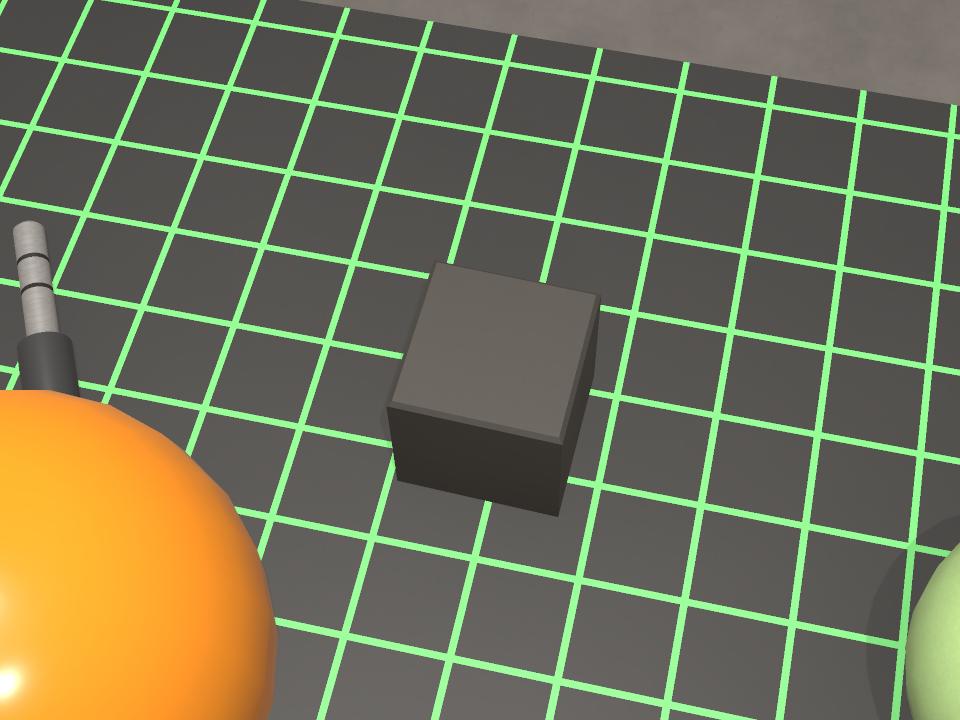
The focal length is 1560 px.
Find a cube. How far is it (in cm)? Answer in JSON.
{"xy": [494, 387], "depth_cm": 27.3}
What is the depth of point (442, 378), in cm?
27.4
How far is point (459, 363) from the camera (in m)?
0.275
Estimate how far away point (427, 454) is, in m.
0.285
